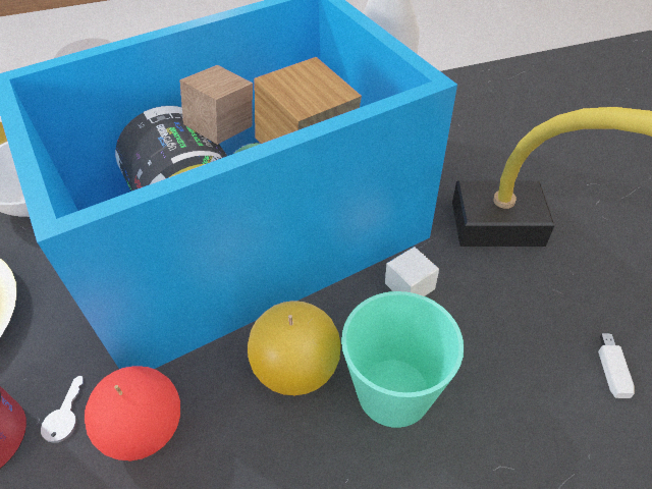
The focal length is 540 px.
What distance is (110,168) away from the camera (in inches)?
20.31

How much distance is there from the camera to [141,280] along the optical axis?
1.210 feet

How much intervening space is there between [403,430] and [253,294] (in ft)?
0.517

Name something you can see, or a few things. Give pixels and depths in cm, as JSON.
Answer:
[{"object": "plug", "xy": [615, 368], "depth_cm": 42.1}, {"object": "cup", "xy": [400, 355], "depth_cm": 43.3}, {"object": "key", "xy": [62, 417], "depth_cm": 41.4}, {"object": "cube", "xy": [412, 273], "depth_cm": 46.0}]

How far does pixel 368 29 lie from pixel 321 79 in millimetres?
78

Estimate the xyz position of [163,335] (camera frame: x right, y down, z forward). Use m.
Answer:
(-0.126, 0.071, 0.420)

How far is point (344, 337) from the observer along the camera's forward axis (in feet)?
1.210

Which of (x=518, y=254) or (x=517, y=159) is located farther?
(x=518, y=254)

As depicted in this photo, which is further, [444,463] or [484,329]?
[484,329]

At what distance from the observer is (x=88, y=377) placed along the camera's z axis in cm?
43.9

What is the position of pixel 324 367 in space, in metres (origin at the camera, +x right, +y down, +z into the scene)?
(-0.001, 0.088, 0.390)

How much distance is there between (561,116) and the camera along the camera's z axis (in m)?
0.357

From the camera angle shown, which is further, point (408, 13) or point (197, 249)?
point (408, 13)

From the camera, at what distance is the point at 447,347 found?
0.383 metres

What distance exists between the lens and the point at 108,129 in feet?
1.603

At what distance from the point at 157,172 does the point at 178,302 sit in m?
0.105

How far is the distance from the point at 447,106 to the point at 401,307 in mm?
155

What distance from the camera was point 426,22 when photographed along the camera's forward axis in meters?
2.243
